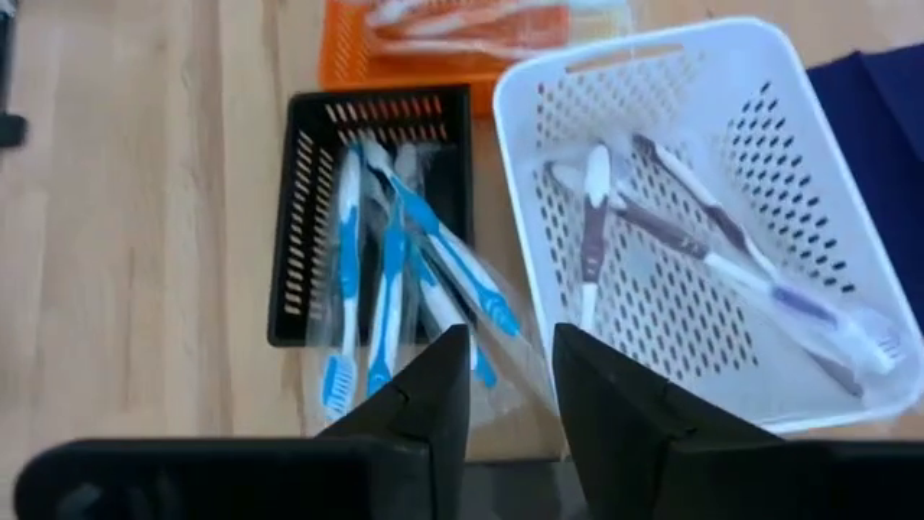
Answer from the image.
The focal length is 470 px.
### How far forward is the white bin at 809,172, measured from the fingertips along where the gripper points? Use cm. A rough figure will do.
13

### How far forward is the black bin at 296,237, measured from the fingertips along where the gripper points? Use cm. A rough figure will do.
16

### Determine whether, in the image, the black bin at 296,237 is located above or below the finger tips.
above

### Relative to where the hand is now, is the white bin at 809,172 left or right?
right

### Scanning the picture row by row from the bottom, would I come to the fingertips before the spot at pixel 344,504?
no

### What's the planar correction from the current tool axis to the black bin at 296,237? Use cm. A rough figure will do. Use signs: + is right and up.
[-11, -3]

